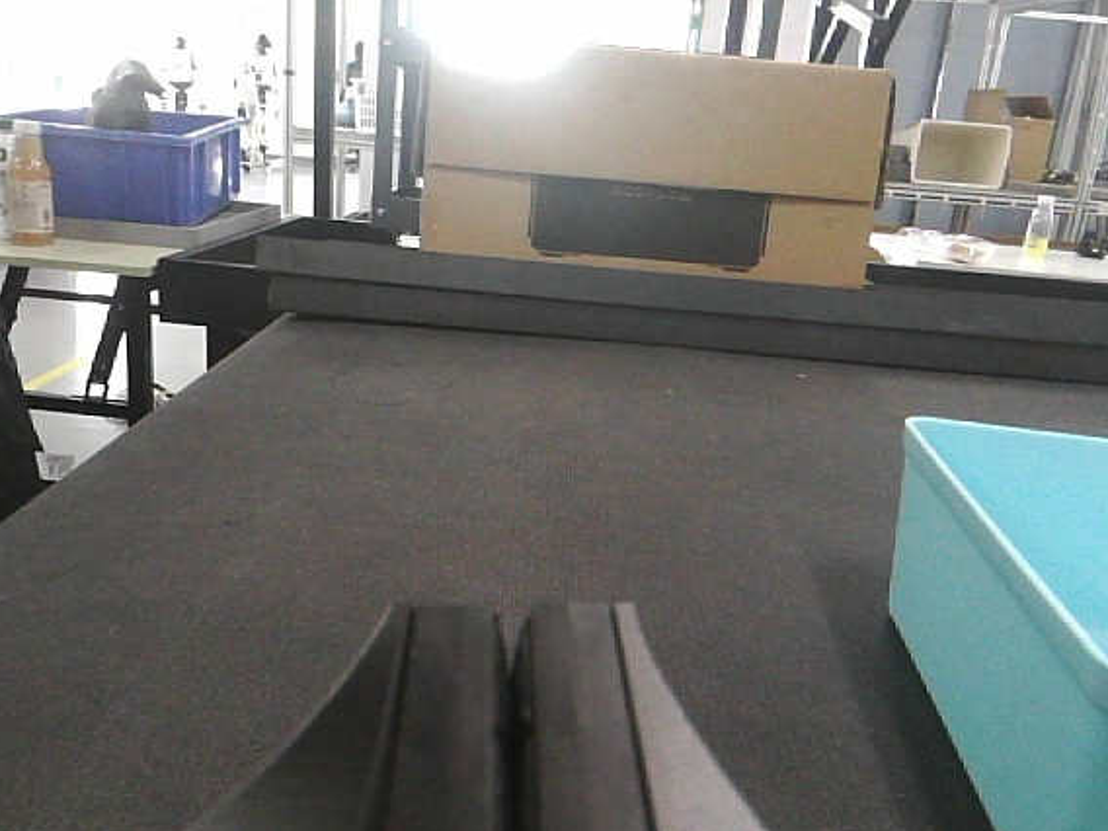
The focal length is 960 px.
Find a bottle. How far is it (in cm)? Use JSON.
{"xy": [28, 182], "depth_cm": 166.0}
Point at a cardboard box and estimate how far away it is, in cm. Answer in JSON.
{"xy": [650, 160], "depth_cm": 102.8}
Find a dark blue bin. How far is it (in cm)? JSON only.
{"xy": [118, 160], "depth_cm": 179.1}
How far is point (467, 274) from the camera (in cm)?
104.9
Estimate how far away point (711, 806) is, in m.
0.077
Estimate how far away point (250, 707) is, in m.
0.388
